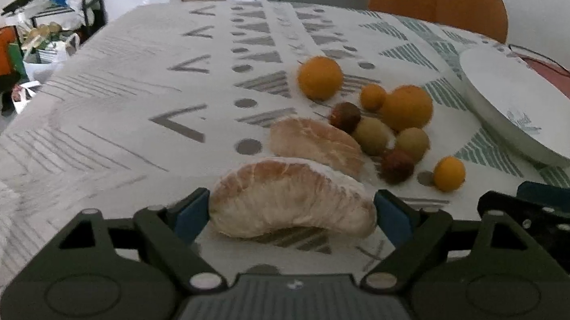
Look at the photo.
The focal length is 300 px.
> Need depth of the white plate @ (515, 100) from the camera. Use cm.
29.7 centimetres or so.
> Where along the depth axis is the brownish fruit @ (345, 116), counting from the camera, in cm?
Estimated at 21.1 centimetres.
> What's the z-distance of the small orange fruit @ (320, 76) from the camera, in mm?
That's 239 millimetres.
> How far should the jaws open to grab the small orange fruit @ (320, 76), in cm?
Maybe 3.8 centimetres.
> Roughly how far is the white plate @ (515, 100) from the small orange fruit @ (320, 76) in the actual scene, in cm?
Just about 25.9 centimetres.
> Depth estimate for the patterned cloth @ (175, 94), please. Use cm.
I'd say 23.4 centimetres.
